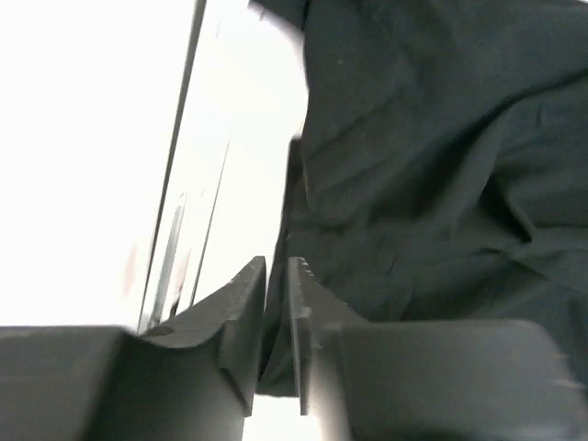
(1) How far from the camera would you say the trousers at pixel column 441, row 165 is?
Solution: 254 mm
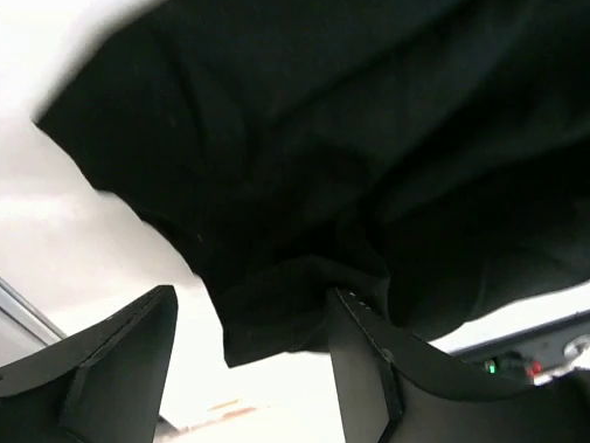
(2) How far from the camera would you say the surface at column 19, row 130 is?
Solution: 145 mm
